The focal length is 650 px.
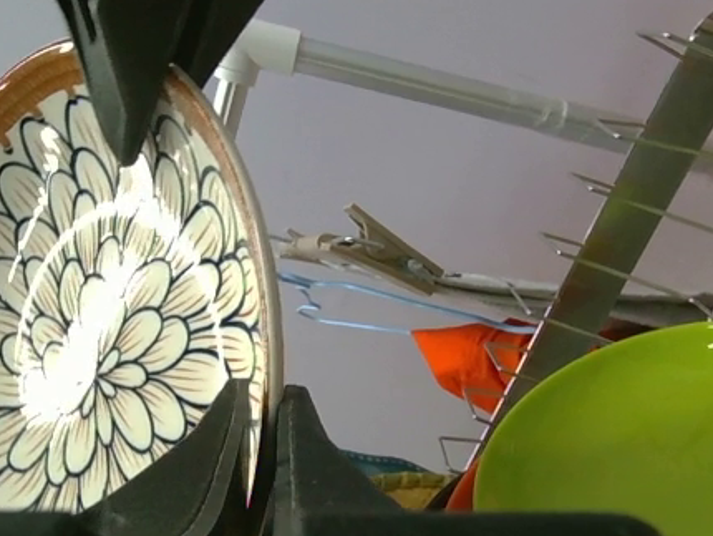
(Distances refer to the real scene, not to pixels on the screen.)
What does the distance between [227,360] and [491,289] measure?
17.8 centimetres

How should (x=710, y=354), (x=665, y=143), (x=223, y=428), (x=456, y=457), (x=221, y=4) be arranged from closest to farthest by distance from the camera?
(x=223, y=428)
(x=221, y=4)
(x=710, y=354)
(x=665, y=143)
(x=456, y=457)

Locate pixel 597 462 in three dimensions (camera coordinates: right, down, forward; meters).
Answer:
(0.087, 0.070, 0.239)

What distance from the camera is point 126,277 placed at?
0.201 meters

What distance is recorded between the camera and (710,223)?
2.139 ft

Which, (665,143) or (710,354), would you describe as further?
(665,143)

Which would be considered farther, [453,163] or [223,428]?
[453,163]

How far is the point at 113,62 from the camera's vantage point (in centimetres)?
14.4

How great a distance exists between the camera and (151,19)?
137 millimetres

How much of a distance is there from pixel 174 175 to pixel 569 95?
1.629ft

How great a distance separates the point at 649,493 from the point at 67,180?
0.224 metres

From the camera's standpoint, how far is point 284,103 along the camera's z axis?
0.597 m

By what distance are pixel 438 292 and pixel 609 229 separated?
0.082 meters

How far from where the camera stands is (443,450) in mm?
792

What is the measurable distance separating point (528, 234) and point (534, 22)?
19.8cm

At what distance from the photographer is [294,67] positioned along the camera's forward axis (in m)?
0.377

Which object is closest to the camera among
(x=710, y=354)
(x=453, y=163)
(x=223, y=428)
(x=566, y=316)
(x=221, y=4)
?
(x=223, y=428)

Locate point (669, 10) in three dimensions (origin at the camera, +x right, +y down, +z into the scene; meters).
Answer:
(0.256, -0.211, 0.568)

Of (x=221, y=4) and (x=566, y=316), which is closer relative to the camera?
(x=221, y=4)

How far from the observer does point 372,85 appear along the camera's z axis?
38.4 centimetres

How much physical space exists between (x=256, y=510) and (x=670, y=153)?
0.252 meters

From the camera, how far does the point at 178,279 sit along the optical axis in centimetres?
18.4

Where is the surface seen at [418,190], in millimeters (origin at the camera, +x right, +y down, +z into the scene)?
(59, -74, 640)
